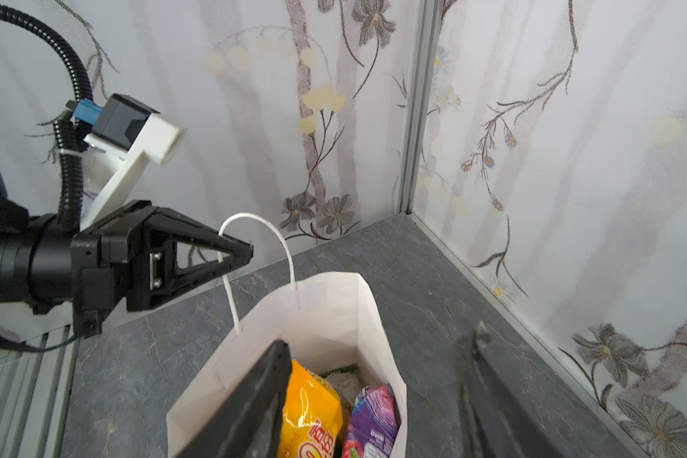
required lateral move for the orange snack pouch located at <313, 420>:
left
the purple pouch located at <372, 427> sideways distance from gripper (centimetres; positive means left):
-0.4
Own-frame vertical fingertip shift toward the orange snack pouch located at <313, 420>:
down
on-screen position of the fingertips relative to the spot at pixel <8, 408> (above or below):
above
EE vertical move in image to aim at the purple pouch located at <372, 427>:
down
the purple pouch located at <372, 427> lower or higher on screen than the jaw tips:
lower
